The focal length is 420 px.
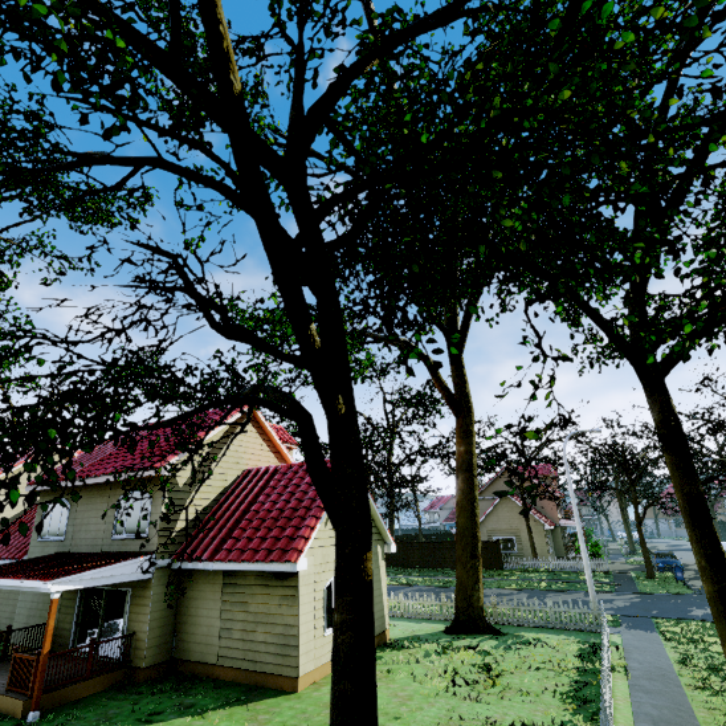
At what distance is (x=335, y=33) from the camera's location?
6258 mm

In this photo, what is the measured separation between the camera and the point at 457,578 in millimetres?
17795

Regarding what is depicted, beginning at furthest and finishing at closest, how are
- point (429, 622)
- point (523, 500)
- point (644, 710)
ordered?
point (523, 500), point (429, 622), point (644, 710)

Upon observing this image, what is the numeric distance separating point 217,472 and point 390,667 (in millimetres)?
9178

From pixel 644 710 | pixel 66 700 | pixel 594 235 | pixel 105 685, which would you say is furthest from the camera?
pixel 105 685

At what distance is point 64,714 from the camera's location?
34.0 ft

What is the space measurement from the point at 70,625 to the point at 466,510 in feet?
51.5

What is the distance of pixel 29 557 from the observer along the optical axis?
17044 mm

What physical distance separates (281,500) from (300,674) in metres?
5.19

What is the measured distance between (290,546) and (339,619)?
31.1ft

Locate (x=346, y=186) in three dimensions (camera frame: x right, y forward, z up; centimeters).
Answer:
(-39, 954, 394)

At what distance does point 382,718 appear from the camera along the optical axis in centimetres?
971

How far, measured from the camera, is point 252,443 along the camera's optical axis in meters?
19.0

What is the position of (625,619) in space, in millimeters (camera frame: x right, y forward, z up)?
(11721, 19128, -11514)

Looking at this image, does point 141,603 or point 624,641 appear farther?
point 624,641

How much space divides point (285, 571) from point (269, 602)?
3.33 ft

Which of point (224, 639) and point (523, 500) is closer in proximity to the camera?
point (224, 639)

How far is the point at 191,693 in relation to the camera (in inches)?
456

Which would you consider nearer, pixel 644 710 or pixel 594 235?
pixel 594 235

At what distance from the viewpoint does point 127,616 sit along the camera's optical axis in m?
13.5

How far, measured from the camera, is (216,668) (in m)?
12.7

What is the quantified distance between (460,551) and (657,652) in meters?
7.03

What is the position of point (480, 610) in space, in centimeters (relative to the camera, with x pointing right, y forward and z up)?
(471, 1718, -1006)
